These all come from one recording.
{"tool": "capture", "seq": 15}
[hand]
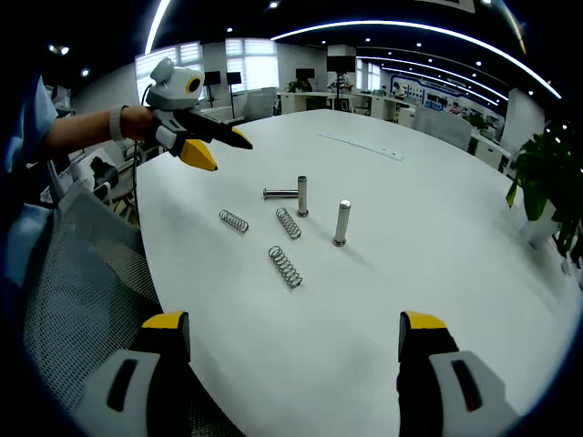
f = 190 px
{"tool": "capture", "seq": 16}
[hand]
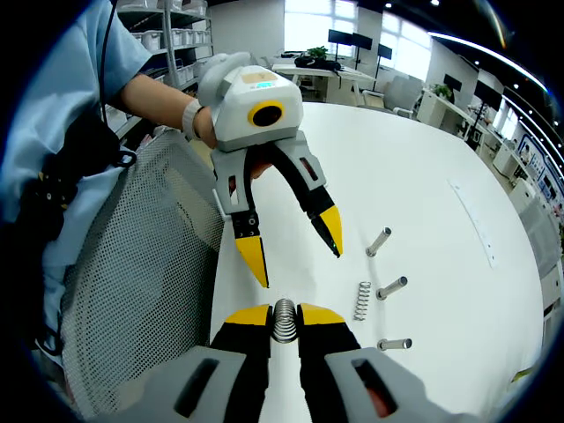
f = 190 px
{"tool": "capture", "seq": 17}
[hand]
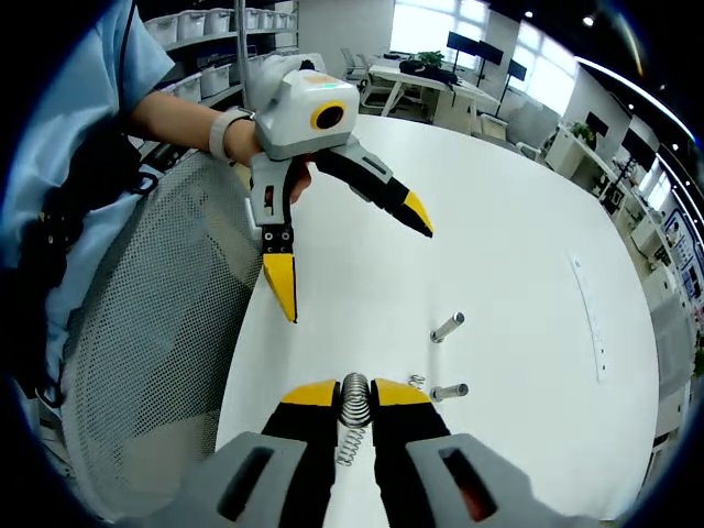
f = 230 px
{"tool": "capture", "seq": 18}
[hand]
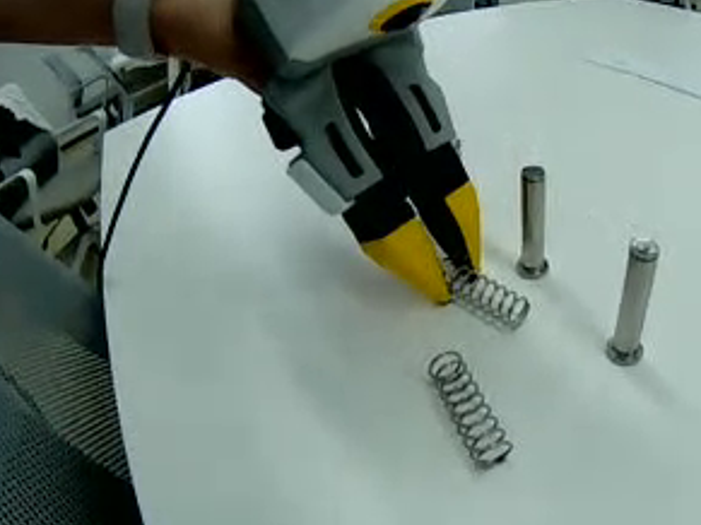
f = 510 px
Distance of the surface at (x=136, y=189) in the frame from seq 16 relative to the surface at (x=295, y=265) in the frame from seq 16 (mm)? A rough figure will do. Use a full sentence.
The Euclidean distance from the surface at (x=295, y=265) in the frame from seq 16 to the surface at (x=136, y=189) in the frame from seq 16 measures 240 millimetres.
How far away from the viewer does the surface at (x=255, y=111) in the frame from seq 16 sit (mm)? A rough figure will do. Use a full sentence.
The surface at (x=255, y=111) in the frame from seq 16 lies at roughly 116 millimetres from the camera.
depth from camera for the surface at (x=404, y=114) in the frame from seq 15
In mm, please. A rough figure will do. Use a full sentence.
The camera sees the surface at (x=404, y=114) in the frame from seq 15 at a depth of 1920 millimetres.
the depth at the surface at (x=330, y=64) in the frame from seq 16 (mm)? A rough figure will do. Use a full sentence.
Judging by eye, the surface at (x=330, y=64) in the frame from seq 16 is 1527 millimetres from the camera.
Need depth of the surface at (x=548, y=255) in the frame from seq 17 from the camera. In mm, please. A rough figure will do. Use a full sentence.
Looking through the camera, the surface at (x=548, y=255) in the frame from seq 17 is about 342 millimetres away.
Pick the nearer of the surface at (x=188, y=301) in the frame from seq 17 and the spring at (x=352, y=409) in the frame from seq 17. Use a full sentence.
Of the spring at (x=352, y=409) in the frame from seq 17 and the surface at (x=188, y=301) in the frame from seq 17, the one nearer the lens is the spring at (x=352, y=409) in the frame from seq 17.
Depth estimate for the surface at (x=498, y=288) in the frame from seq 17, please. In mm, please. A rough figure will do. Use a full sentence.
Judging by eye, the surface at (x=498, y=288) in the frame from seq 17 is 294 millimetres from the camera.
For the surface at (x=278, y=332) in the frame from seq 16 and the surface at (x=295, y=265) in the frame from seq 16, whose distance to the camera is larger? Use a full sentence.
Checking the surface at (x=278, y=332) in the frame from seq 16 against the surface at (x=295, y=265) in the frame from seq 16, the farther from the camera turns out to be the surface at (x=295, y=265) in the frame from seq 16.
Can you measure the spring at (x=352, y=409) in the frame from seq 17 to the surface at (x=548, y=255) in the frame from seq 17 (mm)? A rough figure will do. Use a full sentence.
The actual distance between the spring at (x=352, y=409) in the frame from seq 17 and the surface at (x=548, y=255) in the frame from seq 17 is close to 463 millimetres.
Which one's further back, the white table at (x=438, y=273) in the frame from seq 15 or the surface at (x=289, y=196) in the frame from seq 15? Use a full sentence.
Between the white table at (x=438, y=273) in the frame from seq 15 and the surface at (x=289, y=196) in the frame from seq 15, the greater distance from the camera belongs to the surface at (x=289, y=196) in the frame from seq 15.
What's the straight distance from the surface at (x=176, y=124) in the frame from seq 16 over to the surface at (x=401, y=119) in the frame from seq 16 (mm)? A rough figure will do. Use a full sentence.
The actual distance between the surface at (x=176, y=124) in the frame from seq 16 and the surface at (x=401, y=119) in the frame from seq 16 is close to 859 millimetres.
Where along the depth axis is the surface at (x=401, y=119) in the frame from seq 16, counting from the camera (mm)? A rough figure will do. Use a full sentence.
The camera sees the surface at (x=401, y=119) in the frame from seq 16 at a depth of 634 millimetres.
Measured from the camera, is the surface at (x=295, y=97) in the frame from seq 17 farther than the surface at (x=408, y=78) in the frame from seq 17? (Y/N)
N
